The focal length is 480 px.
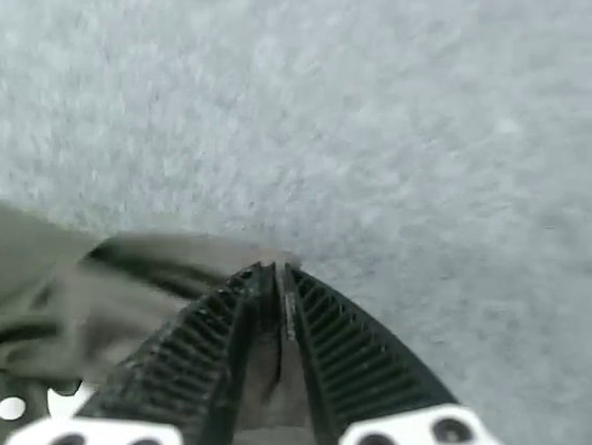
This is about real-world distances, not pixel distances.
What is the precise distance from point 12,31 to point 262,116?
0.133 meters

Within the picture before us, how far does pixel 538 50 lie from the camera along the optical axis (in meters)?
0.254

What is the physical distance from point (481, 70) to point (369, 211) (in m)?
0.098

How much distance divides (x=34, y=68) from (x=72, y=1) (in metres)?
0.040

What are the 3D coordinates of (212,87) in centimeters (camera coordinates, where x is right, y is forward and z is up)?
(-4.3, 24.5, 6.9)

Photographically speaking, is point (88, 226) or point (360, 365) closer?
point (360, 365)

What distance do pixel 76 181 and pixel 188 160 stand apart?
0.055 meters

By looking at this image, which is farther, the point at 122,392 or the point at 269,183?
the point at 269,183

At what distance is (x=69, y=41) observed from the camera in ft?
0.800

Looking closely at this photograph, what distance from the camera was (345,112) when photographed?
9.70 inches

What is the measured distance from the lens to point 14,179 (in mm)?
236

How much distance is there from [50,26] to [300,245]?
0.169 metres

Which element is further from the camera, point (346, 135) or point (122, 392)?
point (346, 135)

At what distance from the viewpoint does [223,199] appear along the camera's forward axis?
239mm

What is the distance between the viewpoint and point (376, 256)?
0.238 meters

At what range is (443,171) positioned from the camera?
24.3 centimetres

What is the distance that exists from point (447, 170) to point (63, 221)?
19.2 centimetres

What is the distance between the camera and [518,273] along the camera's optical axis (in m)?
0.240

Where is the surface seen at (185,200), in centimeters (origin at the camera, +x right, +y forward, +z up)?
(-5.5, 23.8, 1.1)

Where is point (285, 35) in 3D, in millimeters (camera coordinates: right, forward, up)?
(-6, 250, 98)

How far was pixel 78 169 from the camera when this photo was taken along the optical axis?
0.779 feet
